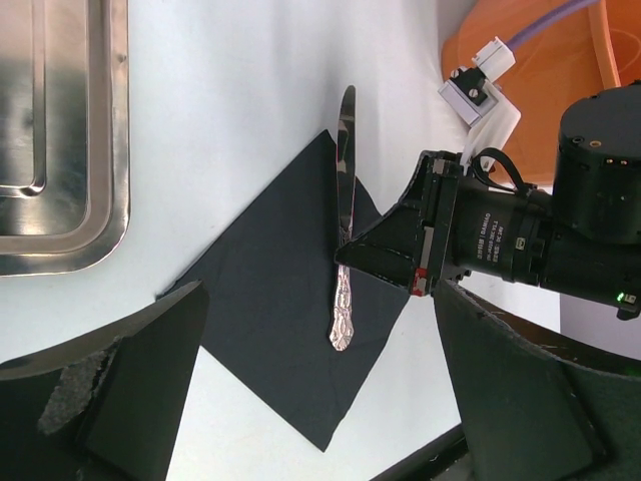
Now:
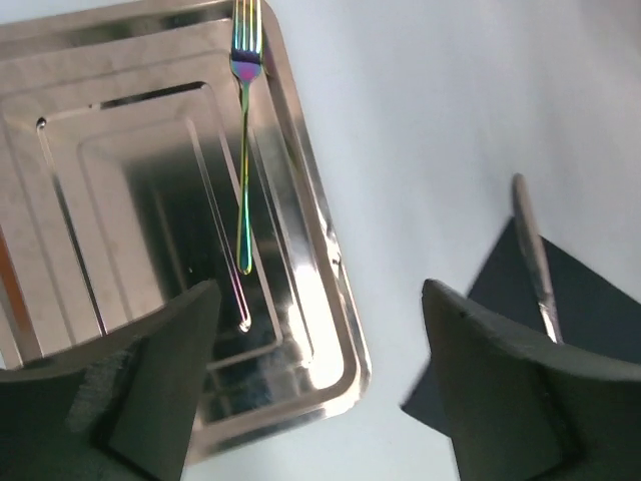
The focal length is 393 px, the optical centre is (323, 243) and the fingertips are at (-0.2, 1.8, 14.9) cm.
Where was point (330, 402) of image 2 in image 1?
[46, 255]
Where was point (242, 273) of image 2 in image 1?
out of view
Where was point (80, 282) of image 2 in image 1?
out of view
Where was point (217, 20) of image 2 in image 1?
out of view
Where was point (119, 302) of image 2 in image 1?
out of view
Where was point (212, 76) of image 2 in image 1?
out of view
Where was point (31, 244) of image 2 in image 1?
out of view
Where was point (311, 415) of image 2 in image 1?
[8, 263]
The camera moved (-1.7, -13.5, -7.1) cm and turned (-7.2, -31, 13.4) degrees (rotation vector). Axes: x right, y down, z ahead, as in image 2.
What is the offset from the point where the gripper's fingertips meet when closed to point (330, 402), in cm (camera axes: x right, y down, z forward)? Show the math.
Match in image 1: (46, 255)
Lens distortion: small
Without the rotation = (46, 255) rotated by (7.2, 31, -13.4) degrees = (296, 237)
Parallax in y = 237 - 402 = -165 px
Pixels from centre = 237 - 243 = -6 px
Depth = (focal length · move down - pixels from centre · move ahead) / parallax = (393 · (-13.5) - (-6) · (-7.1)) / (-165) = (-5305.5 - 42.6) / (-165) = -5348.1 / (-165) = 32.4 cm
Right of the camera = (x - centre x) · depth / focal length = (330 - 323) · 32.4 / 393 = 0.6 cm
Down from the camera = (y - centre y) · depth / focal length = (402 - 243) · 32.4 / 393 = 13.1 cm
From the fingertips = (right, down, depth) - fingertips = (0.6, 13.1, 32.4) - (-0.2, 1.8, 14.9) = (0.8, 11.3, 17.5) cm
Would closing now pinch that exact spot? no
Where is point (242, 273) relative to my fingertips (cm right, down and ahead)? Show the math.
Match in image 1: out of view, so can't triangulate
Estimated depth ≈ 31.6 cm
Right of the camera = (x - centre x) · depth / focal length = (242 - 323) · 31.6 / 393 = -6.5 cm
Down from the camera = (y - centre y) · depth / focal length = (273 - 243) · 31.6 / 393 = 2.4 cm
From the fingertips = (right, down, depth) - fingertips = (-6.5, 2.4, 31.6) - (-0.2, 1.8, 14.9) = (-6.3, 0.6, 16.7) cm
Would closing now pinch that exact spot? no
